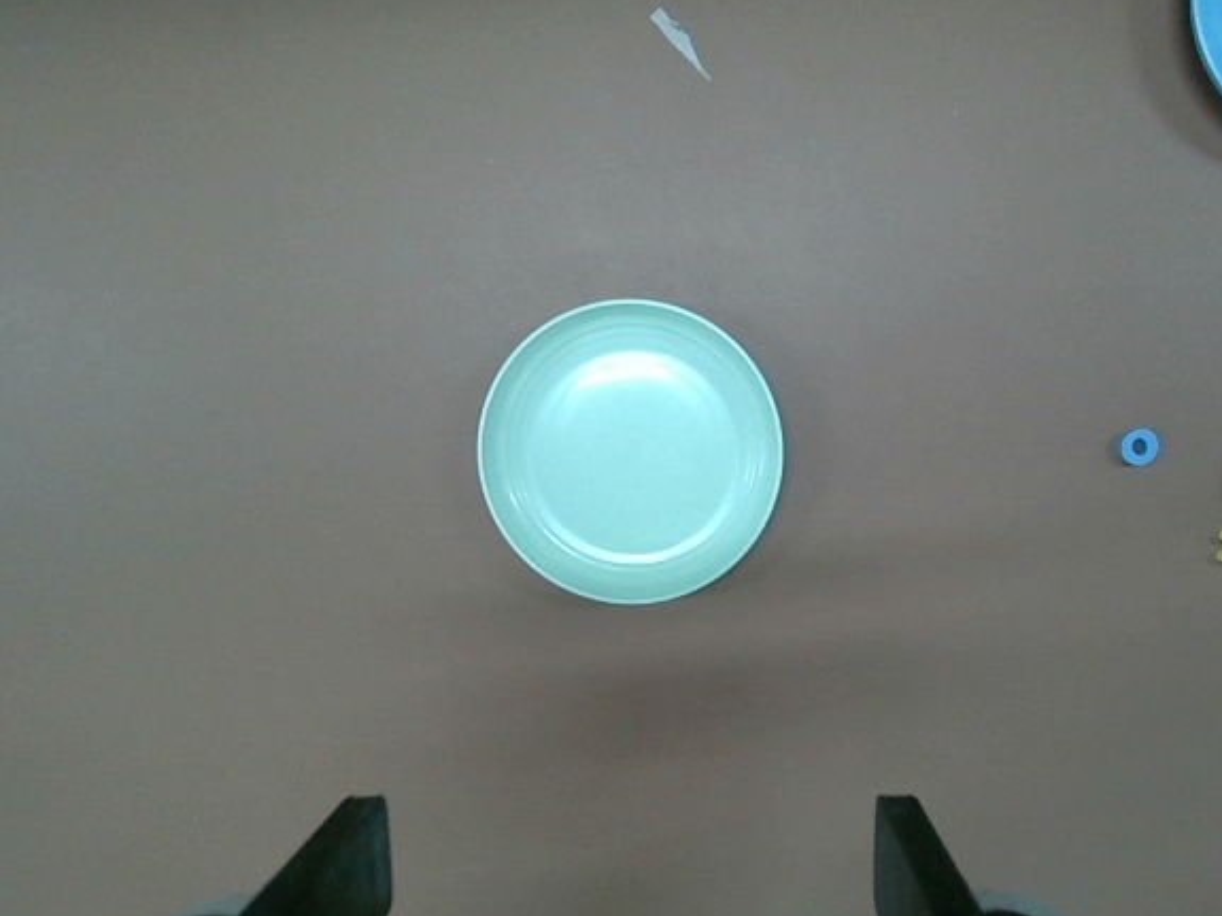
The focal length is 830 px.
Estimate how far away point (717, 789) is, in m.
0.592
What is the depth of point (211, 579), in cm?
57.4
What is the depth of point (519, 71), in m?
0.526
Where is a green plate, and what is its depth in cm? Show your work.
Position in the image: (630, 453)
Endpoints: (477, 452), (783, 452)
Size in the image = 783 - 477 = 306 px
Physical size ≈ 19.8 cm
Depth = focal length × physical size / size in the image = 830 × 19.8 / 306 = 53.7 cm
